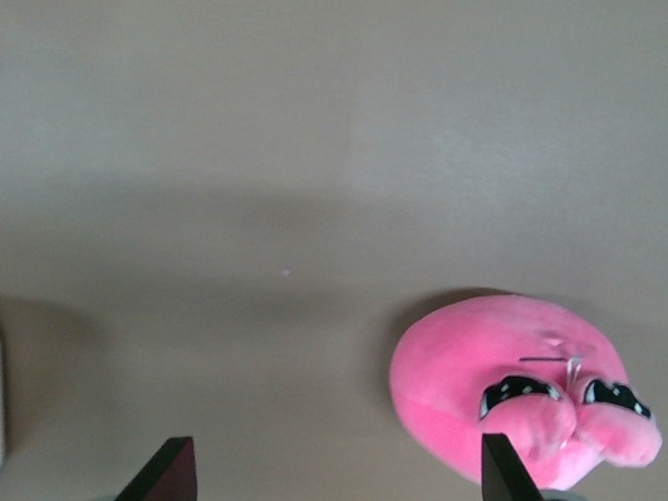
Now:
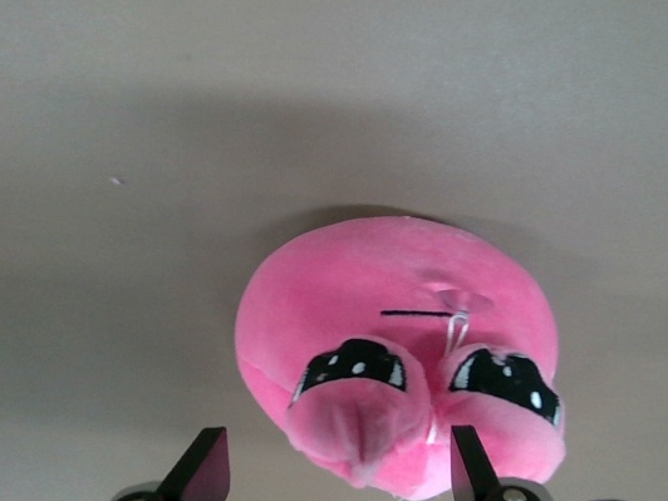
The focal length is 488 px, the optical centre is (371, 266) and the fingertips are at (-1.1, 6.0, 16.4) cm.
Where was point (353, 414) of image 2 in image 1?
[536, 414]
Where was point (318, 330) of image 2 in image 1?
[477, 373]
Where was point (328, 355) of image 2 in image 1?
[497, 386]
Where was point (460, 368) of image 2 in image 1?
[586, 390]
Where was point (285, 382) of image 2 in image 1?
[454, 410]
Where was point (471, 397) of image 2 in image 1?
[599, 407]
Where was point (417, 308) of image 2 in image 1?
[543, 355]
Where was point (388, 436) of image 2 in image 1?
[559, 428]
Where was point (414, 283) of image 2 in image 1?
[537, 339]
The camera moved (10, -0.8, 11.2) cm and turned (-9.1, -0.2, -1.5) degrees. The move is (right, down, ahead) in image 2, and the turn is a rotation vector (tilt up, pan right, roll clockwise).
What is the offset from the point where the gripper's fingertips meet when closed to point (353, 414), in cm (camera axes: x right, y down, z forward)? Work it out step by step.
In image 1: (536, 414)
Lens distortion: small
Corrected for the turn = (536, 414) rotated by (9.1, 0.2, 1.5) degrees = (529, 337)
Disparity in x = 529 − 353 = 176 px
Pixels from centre = 529 − 371 = 158 px
Depth = (focal length × move right − pixels from centre × move ahead) ÷ disparity = (488 × 10 − 158 × 11.2) ÷ 176 = (4880 − 1769.6) ÷ 176 = 3110.4 ÷ 176 = 17.7 cm
Right of the camera = (x − centre x) × depth ÷ focal length = (353 − 371) × 17.7 ÷ 488 = -0.7 cm
Down from the camera = (y − centre y) × depth ÷ focal length = (414 − 266) × 17.7 ÷ 488 = 5.4 cm
Offset = (right, down, depth) − fingertips = (-0.7, 5.4, 17.7) − (-1.1, 6.0, 16.4) = (0.4, -0.6, 1.3) cm
Would closing now pinch that exact spot? maybe
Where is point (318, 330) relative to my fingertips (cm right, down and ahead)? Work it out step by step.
In image 1: (477, 373)
Lens distortion: small
Corrected for the turn = (477, 373) rotated by (9.1, 0.2, 1.5) degrees = (475, 297)
Disparity in x = 475 − 318 = 157 px
Pixels from centre = 475 − 371 = 104 px
Depth = (focal length × move right − pixels from centre × move ahead) ÷ disparity = (488 × 10 − 104 × 11.2) ÷ 157 = (4880 − 1164.8) ÷ 157 = 3715.2 ÷ 157 = 23.7 cm
Right of the camera = (x − centre x) × depth ÷ focal length = (318 − 371) × 23.7 ÷ 488 = -2.6 cm
Down from the camera = (y − centre y) × depth ÷ focal length = (330 − 266) × 23.7 ÷ 488 = 3.1 cm
Offset = (right, down, depth) − fingertips = (-2.6, 3.1, 23.7) − (-1.1, 6.0, 16.4) = (-1.5, -2.9, 7.3) cm
Would closing now pinch that exact spot? no
